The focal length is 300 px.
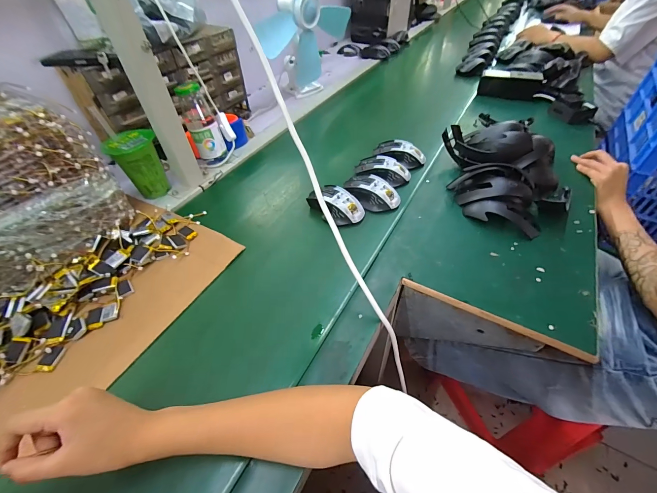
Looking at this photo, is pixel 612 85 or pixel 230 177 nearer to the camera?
pixel 230 177

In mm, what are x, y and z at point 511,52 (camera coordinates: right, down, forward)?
(712, -754, 1157)

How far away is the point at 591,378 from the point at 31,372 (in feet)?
2.77

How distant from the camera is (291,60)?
1.01 metres

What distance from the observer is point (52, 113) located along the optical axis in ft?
1.40

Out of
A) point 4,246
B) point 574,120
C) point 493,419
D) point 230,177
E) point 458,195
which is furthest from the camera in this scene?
point 493,419

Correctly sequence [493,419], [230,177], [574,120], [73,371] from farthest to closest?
1. [493,419]
2. [574,120]
3. [230,177]
4. [73,371]

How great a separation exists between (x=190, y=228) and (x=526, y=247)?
0.58 m

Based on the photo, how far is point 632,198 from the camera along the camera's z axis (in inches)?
34.58

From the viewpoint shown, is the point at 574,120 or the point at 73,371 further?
the point at 574,120

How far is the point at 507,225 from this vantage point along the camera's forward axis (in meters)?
0.51

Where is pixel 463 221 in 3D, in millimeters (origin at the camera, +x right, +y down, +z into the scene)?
(241, -45, 532)

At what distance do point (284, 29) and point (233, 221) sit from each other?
64.7 cm

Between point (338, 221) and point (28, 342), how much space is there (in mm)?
487

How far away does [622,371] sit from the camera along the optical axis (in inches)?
18.81

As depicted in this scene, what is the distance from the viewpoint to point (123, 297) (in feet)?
1.50

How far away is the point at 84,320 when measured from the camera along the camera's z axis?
0.43 metres

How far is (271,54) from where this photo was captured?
0.82 m

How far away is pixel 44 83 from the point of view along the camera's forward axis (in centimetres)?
58.9

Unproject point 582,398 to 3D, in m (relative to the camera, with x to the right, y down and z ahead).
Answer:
(0.451, 0.269, 0.529)

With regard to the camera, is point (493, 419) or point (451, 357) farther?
point (493, 419)

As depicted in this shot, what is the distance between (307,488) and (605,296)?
0.64m

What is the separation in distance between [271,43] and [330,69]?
1.412 ft
